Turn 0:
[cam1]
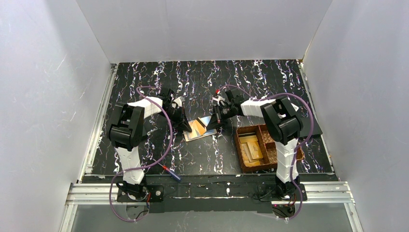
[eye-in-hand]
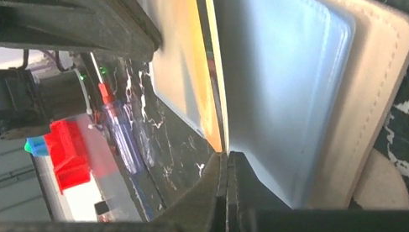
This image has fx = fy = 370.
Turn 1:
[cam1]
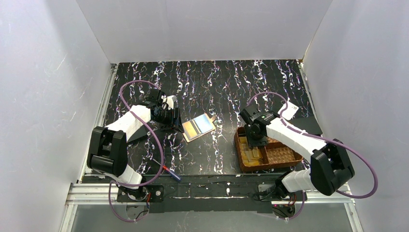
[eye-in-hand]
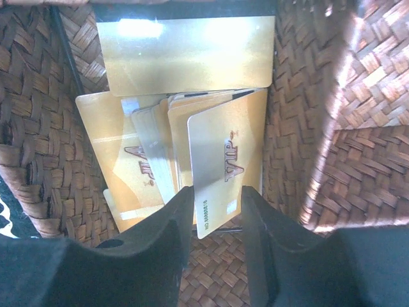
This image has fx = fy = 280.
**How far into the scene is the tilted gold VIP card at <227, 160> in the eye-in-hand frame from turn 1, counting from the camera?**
16.6 centimeters

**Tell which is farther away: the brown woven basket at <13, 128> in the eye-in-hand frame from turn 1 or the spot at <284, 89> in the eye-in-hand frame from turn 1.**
The spot at <284, 89> in the eye-in-hand frame from turn 1

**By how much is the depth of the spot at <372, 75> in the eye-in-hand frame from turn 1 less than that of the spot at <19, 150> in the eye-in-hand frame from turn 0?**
234.7 centimeters

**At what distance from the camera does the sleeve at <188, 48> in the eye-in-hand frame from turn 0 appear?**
16.2 centimeters

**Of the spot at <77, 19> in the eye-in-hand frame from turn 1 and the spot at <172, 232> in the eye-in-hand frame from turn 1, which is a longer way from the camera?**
The spot at <77, 19> in the eye-in-hand frame from turn 1

